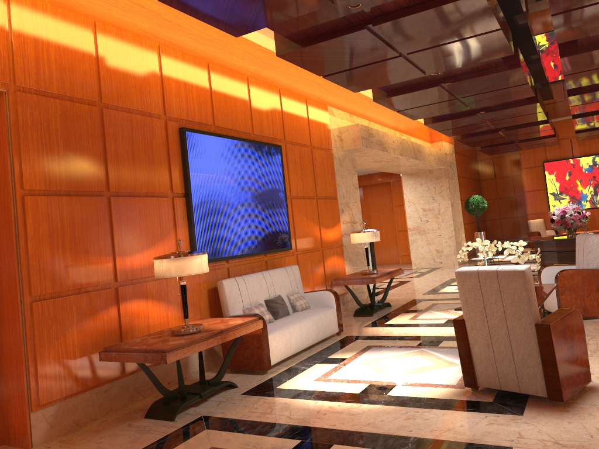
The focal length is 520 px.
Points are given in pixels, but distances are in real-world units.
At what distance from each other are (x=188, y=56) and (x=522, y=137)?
11.0m

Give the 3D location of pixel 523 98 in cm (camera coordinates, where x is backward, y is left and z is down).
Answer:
(-955, -413, -194)

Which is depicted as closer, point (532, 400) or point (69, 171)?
point (532, 400)

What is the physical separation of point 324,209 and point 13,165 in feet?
16.6

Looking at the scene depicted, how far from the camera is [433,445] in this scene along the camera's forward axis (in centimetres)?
310

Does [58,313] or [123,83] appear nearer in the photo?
[58,313]

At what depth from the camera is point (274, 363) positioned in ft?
17.1

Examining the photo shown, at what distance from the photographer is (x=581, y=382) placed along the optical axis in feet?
12.0

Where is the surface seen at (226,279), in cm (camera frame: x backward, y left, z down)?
(-550, 78, 81)

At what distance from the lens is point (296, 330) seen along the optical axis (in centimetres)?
562

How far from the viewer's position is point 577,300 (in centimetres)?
597

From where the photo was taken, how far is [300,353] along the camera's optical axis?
583cm

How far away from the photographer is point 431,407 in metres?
3.74

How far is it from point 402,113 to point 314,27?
14.5ft

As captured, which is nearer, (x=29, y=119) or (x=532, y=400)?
(x=532, y=400)

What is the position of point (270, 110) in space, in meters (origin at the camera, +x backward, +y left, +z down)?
(-7.15, 0.40, -1.29)

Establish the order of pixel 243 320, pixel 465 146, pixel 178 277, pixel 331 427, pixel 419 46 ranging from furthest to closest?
pixel 465 146 > pixel 419 46 > pixel 178 277 > pixel 243 320 > pixel 331 427

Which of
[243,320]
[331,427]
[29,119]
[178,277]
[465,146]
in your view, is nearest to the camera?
[331,427]

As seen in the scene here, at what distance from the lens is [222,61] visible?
6352mm

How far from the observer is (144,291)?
480 centimetres

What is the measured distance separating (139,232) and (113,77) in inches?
57.1

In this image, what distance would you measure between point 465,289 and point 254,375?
2359 millimetres

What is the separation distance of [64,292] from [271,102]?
4.02m
